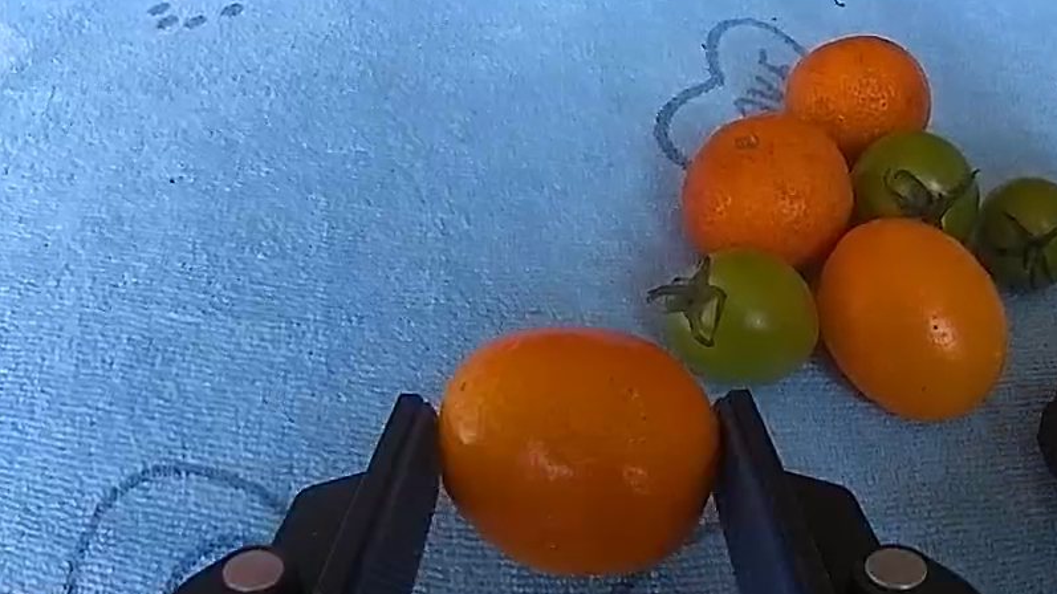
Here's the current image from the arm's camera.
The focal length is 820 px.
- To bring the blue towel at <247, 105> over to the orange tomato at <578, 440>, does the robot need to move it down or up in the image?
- down
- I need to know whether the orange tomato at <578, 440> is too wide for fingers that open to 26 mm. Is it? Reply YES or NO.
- YES
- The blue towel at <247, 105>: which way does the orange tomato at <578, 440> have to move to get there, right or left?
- left
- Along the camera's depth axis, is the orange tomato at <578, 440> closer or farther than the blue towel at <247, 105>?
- closer
